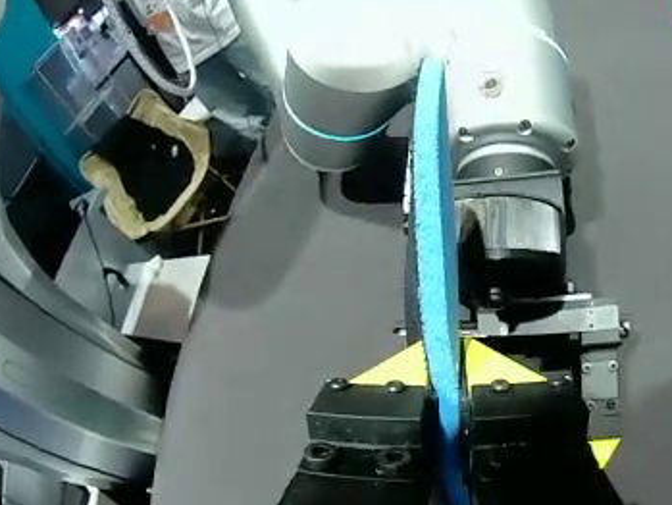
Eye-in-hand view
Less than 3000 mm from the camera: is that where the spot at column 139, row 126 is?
Yes.

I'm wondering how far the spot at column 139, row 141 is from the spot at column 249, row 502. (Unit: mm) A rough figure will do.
My estimate is 1976 mm.

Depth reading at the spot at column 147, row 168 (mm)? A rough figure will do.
The depth is 1844 mm.

